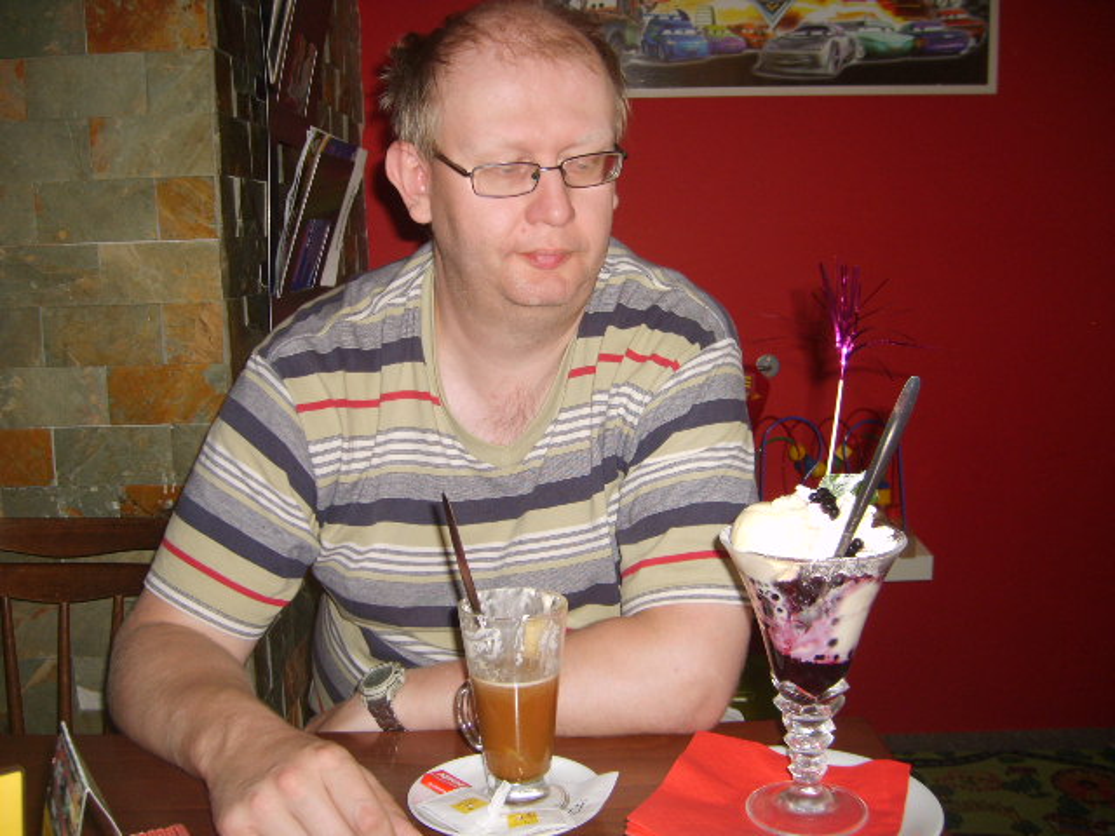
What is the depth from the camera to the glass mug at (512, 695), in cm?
80.2
